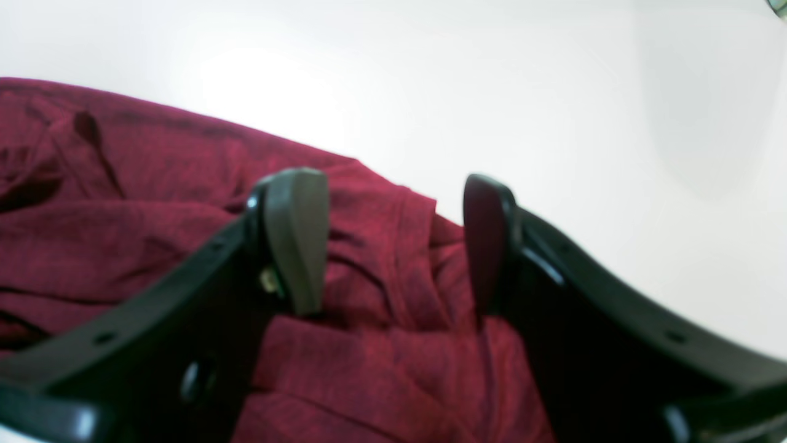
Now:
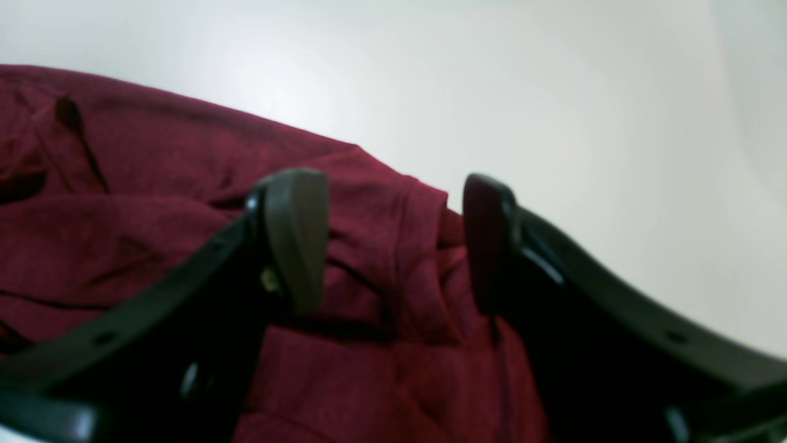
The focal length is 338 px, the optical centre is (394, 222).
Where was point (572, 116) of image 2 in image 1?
[538, 137]
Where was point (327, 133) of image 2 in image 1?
[328, 148]
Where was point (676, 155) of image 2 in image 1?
[623, 171]
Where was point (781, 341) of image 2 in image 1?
[710, 324]
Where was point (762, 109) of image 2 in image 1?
[691, 133]
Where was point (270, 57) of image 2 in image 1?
[276, 80]
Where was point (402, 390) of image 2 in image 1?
[400, 369]
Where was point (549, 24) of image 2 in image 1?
[518, 59]
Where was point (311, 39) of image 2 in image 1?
[312, 65]
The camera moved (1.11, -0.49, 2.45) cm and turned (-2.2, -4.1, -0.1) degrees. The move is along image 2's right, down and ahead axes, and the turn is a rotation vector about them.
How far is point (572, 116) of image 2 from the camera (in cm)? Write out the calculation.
Same point in image 1: (538, 137)
Lens distortion: small
Without the rotation = (538, 137) rotated by (2.2, 4.1, 0.1) degrees = (569, 120)
Parallax in y = 120 - 116 = 4 px, too small to triangulate
Depth: about 19.0 cm
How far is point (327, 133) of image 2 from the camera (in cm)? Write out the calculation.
Same point in image 1: (328, 148)
Lens distortion: small
Without the rotation = (328, 148) rotated by (2.2, 4.1, 0.1) degrees = (352, 135)
Parallax in x = 352 - 327 = 25 px
Pixels from centre = 352 - 394 = -42 px
Depth = (focal length * move right - pixels from centre * move ahead) / parallax = (338 * 1.11 - (-42) * 2.45) / 25 = (375.18 - (-102.9)) / 25 = 478.08 / 25 = 19.1 cm
